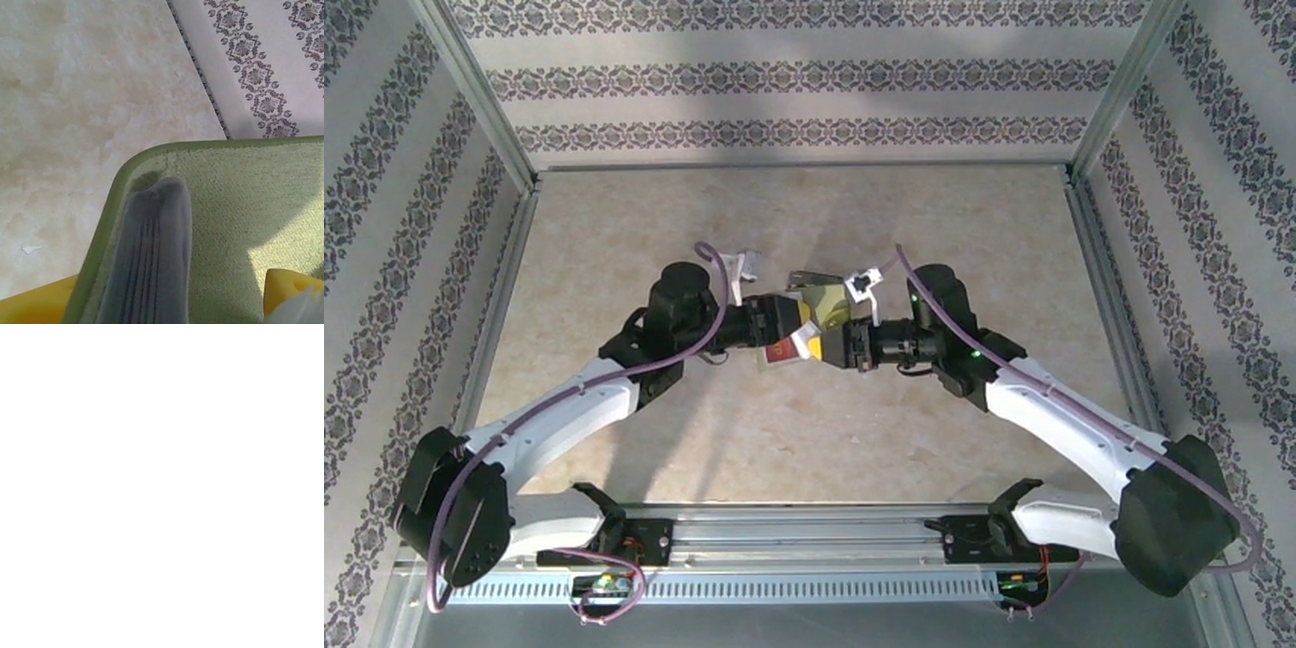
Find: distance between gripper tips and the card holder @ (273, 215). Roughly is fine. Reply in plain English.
3 centimetres from the fingertips.
